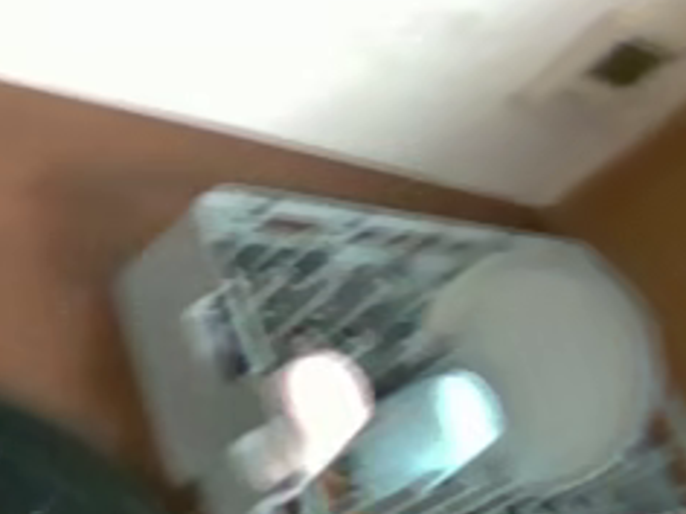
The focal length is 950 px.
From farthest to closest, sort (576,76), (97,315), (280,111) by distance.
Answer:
(576,76)
(280,111)
(97,315)

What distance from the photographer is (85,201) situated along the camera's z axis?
2.252 feet

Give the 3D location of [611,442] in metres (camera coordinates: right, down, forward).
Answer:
(0.196, 0.138, 0.718)

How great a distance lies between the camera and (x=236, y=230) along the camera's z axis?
669 millimetres

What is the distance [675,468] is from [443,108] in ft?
1.306

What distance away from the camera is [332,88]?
2.837 ft

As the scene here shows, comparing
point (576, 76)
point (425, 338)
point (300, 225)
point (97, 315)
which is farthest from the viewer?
point (576, 76)

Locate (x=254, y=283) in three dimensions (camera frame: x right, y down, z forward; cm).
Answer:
(-7.0, 2.0, 72.7)

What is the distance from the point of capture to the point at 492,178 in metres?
1.091

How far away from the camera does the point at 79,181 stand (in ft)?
2.276

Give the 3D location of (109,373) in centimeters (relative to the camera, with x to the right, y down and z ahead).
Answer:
(-15.6, 7.7, 61.0)

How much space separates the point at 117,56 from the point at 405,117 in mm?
311

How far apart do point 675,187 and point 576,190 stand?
0.120 metres

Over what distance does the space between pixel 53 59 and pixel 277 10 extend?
180 millimetres

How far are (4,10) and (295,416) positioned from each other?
0.360m

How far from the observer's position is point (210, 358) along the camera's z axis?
0.588 m

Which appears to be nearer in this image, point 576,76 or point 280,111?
point 280,111

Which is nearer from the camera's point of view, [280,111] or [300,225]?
[300,225]

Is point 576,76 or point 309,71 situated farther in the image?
point 576,76

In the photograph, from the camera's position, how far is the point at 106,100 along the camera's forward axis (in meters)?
0.767

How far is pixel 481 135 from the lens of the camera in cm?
100.8

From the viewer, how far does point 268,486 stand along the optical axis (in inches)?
21.57

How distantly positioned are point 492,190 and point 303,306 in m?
0.434
